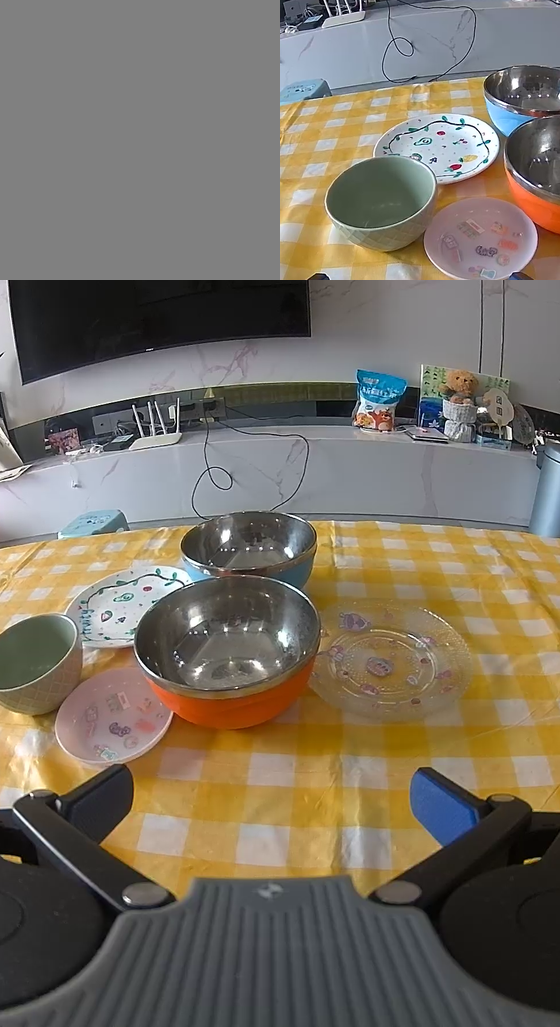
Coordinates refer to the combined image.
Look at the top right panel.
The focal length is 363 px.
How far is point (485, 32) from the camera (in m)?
1.429
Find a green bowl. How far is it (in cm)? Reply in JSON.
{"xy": [379, 204], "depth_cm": 34.2}
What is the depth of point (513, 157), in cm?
30.4
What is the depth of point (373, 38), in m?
1.448
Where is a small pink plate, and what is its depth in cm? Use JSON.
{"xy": [481, 239], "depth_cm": 31.3}
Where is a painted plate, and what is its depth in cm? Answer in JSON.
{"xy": [438, 148], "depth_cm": 42.2}
